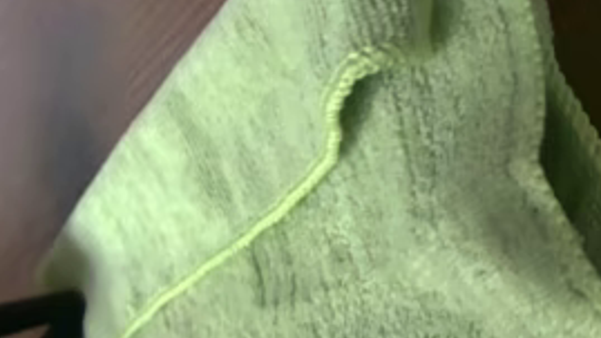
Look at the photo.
Comparing the point at x=159, y=245 with the point at x=376, y=108, the object at greater depth is the point at x=159, y=245.
The distance separating the point at x=376, y=108 and the point at x=423, y=133 is roughly 0.014 metres.
In camera coordinates, the point at x=508, y=137 has a depth of 0.121 metres.
The distance from the camera to the point at x=318, y=23 is 0.150 metres.
Relative to the camera, the point at x=123, y=245 sits at a depth of 0.279 metres.
The range from the camera to the point at x=423, y=133 is 0.143 metres.
The point at x=561, y=220 has a depth from the camera of 0.111 metres.
The distance of the point at x=318, y=23 from the point at x=508, y=137 is about 0.049 metres.
